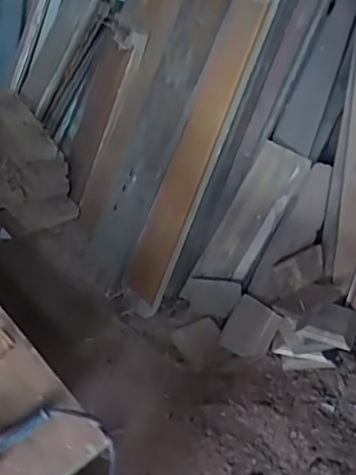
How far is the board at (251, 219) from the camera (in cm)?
154.3
